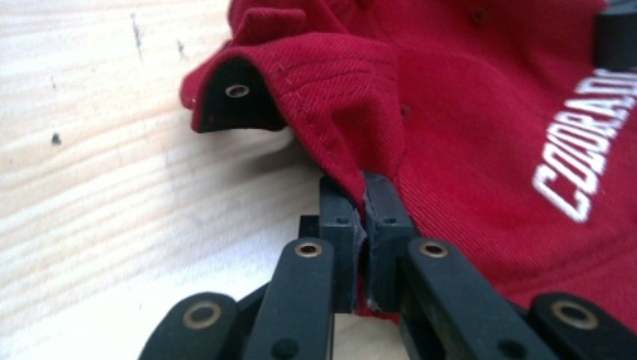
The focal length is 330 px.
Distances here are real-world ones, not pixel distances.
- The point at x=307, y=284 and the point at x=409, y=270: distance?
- Roughly 2.2cm
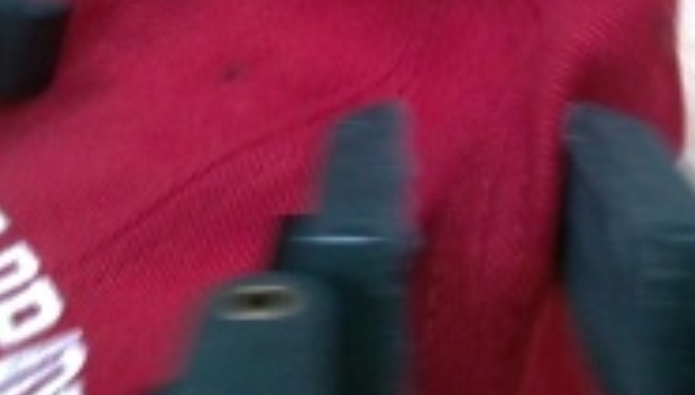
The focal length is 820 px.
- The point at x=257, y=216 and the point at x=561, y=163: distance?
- Roughly 5.6cm
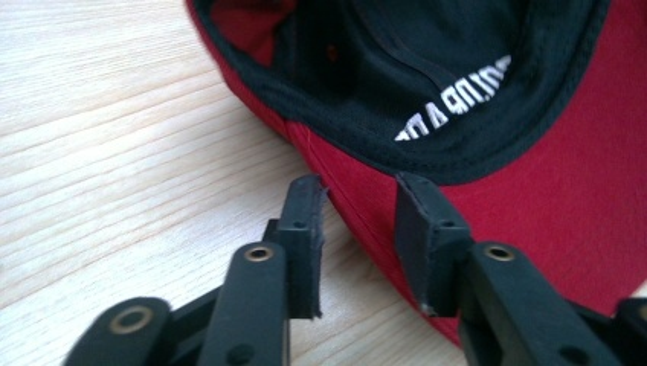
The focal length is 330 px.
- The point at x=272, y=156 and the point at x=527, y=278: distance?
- Roughly 11.4cm
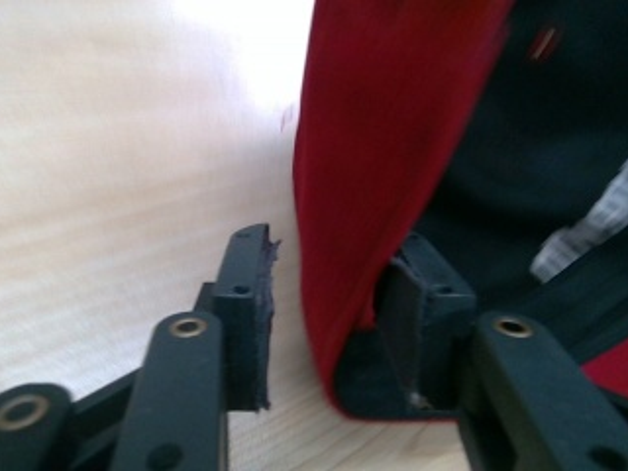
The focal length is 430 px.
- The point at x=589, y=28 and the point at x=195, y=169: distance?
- Roughly 15.3cm
